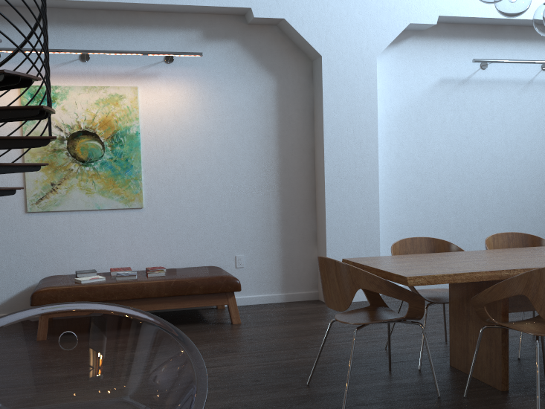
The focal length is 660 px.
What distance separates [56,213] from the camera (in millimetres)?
6415

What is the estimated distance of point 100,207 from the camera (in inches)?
256

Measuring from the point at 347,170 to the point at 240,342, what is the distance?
239 cm

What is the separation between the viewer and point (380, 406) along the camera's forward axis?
3650 mm

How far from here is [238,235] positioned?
687cm

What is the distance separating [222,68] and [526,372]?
4.17m

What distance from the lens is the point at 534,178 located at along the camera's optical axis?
7763mm

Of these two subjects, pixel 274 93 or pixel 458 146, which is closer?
pixel 274 93

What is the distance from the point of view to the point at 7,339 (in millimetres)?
1354

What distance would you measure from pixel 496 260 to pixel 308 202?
3193mm

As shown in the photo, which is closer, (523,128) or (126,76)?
(126,76)

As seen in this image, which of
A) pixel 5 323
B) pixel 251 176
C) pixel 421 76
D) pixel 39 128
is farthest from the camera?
pixel 421 76

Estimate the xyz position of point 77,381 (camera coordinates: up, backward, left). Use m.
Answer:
(-0.38, -1.39, 0.41)

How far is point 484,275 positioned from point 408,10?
4170mm

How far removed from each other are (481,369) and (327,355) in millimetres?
1165

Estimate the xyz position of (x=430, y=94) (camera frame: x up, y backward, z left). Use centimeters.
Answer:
(123, -740, -177)

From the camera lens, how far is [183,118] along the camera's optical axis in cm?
670

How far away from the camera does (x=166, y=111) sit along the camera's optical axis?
262 inches

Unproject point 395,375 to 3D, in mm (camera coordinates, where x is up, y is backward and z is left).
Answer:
(-1109, -4238, -798)

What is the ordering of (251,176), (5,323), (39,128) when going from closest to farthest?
(5,323), (39,128), (251,176)

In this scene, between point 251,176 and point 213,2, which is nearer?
point 213,2

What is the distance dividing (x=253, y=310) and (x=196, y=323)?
2.41 ft

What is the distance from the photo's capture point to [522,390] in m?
3.86
